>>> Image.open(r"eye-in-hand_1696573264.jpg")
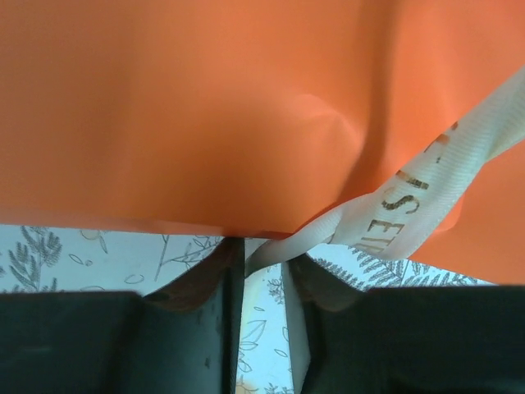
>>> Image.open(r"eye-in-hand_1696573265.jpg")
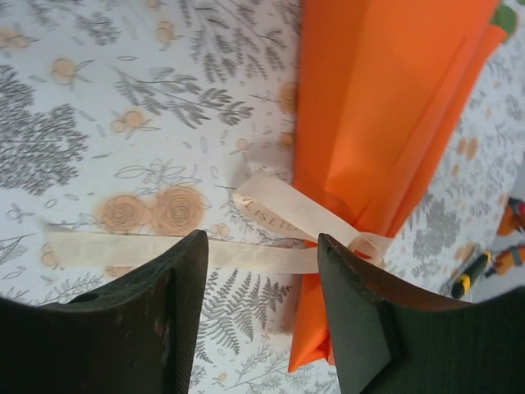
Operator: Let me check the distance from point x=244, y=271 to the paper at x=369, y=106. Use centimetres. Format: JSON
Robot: {"value_cm": 18}
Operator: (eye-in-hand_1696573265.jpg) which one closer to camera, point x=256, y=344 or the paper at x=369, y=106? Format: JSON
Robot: {"value": "paper at x=369, y=106"}
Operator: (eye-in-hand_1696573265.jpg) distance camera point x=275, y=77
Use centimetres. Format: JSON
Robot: {"value_cm": 28}
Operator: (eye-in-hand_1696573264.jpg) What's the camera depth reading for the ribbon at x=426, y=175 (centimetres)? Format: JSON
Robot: {"value_cm": 13}
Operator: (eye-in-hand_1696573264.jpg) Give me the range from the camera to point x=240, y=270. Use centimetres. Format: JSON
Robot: {"value_cm": 10}
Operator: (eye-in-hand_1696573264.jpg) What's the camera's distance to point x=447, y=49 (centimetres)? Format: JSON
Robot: {"value_cm": 13}
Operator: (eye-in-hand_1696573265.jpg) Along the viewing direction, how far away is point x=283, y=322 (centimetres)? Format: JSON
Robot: {"value_cm": 36}
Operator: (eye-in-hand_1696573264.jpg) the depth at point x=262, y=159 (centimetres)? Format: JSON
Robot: {"value_cm": 15}
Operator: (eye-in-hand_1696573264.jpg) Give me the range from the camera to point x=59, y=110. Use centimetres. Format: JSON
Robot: {"value_cm": 14}
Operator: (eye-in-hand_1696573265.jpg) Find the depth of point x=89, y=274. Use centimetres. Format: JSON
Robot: {"value_cm": 23}
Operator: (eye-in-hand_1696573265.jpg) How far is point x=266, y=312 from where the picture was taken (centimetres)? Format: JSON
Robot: {"value_cm": 34}
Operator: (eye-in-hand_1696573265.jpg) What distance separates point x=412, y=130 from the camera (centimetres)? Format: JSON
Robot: {"value_cm": 25}
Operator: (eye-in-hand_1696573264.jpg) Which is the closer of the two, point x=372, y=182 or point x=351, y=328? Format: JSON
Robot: {"value": "point x=351, y=328"}
